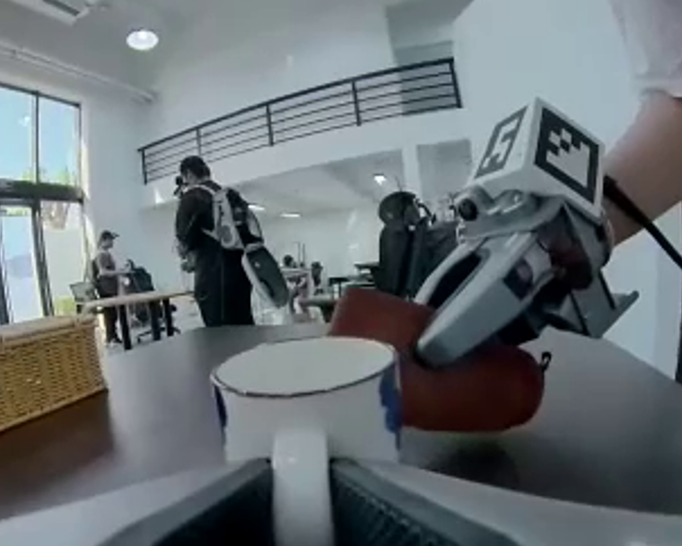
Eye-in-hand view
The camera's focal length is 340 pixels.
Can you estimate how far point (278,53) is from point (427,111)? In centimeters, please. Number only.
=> 256
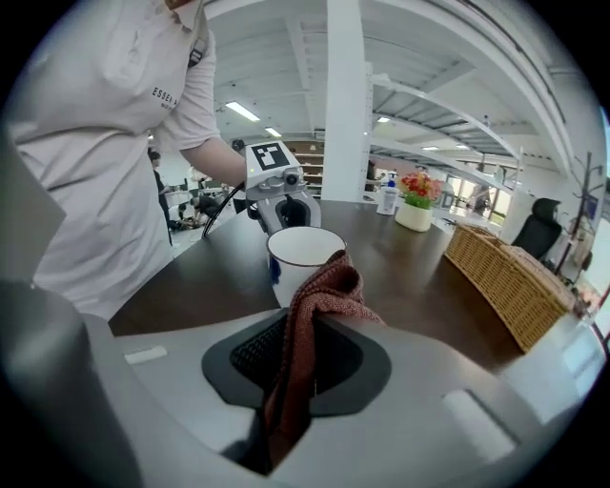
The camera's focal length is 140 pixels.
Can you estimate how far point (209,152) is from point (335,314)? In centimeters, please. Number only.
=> 37
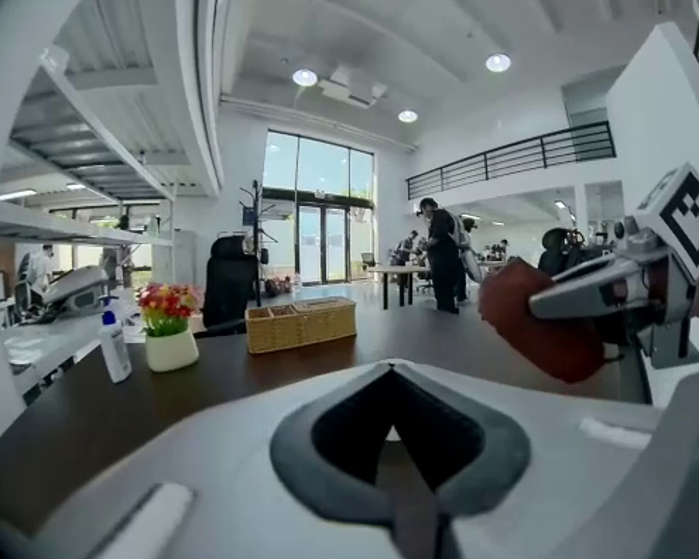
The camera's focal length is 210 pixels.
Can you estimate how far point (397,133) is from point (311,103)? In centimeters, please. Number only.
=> 278
